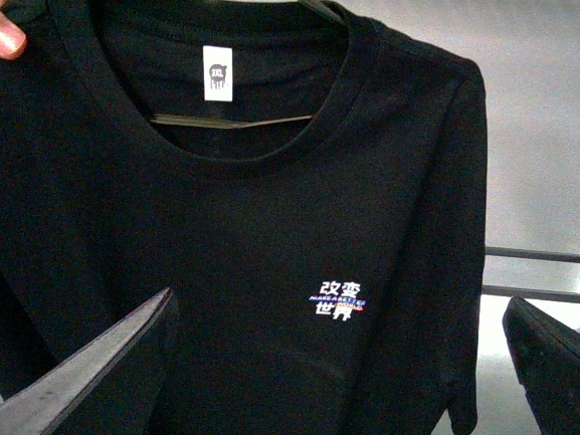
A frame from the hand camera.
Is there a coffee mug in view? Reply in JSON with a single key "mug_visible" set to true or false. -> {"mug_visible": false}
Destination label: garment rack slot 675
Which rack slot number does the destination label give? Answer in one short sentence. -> The label gives garment rack slot 675.
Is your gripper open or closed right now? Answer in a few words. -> It is open.
Let me know the depth of the spot at <474, 199>. Use centimetres. No need to be exact. Say it as you would aloud. -> thirty-one centimetres
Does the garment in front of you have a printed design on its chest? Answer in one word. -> Yes
